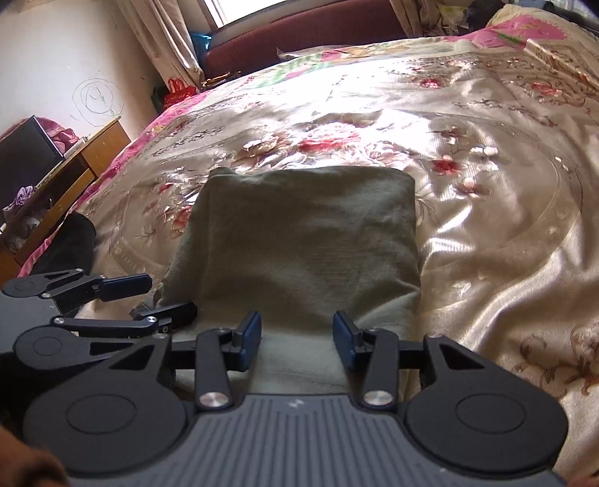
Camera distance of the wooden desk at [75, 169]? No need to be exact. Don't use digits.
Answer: one thousand one hundred two millimetres
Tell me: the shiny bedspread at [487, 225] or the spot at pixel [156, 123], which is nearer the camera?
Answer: the shiny bedspread at [487, 225]
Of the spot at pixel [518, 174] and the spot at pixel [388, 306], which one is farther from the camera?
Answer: the spot at pixel [518, 174]
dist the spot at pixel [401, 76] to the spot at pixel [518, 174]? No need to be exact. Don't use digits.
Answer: four hundred eight millimetres
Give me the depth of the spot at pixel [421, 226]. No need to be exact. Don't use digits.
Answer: two hundred eight millimetres
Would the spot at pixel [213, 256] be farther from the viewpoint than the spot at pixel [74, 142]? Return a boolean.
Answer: false
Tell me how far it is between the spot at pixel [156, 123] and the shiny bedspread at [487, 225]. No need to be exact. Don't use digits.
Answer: one thousand two hundred forty-three millimetres
